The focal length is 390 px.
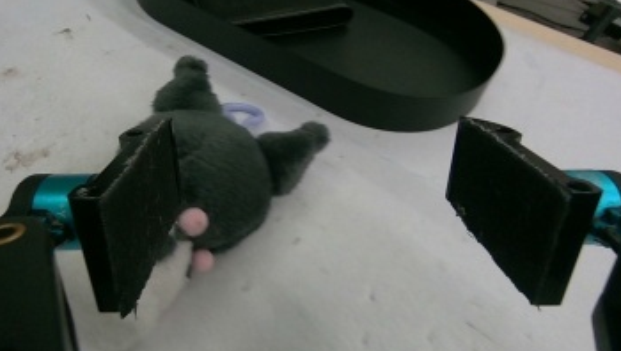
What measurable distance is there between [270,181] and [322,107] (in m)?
0.093

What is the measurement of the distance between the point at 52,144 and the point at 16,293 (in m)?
0.178

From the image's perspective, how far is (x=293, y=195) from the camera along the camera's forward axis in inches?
7.89

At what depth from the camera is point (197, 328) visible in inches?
6.08

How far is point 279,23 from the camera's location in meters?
0.273

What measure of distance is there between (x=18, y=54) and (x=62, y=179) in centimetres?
22.2

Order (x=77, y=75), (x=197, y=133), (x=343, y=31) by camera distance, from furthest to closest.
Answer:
(x=343, y=31)
(x=77, y=75)
(x=197, y=133)

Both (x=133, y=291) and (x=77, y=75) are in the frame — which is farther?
(x=77, y=75)

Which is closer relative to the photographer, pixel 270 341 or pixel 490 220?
pixel 490 220

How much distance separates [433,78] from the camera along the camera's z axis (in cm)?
27.5

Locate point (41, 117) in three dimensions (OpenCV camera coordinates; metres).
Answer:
(-0.152, -0.033, 0.206)

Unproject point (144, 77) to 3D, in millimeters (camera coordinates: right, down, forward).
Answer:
(-106, -63, 238)

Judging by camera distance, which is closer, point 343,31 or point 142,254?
point 142,254

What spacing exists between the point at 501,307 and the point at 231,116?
0.550 ft

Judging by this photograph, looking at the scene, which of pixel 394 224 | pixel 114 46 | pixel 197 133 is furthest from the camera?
pixel 114 46

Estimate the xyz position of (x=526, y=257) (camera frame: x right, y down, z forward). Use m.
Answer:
(0.045, 0.017, 0.085)

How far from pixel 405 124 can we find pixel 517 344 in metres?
0.124

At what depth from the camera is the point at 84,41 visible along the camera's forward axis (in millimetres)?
251

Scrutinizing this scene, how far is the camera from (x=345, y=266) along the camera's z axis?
181 millimetres

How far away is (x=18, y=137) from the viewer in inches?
7.71

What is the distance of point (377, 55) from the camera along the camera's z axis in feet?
0.931

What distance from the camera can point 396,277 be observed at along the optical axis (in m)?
0.182

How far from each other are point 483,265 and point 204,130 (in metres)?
0.145
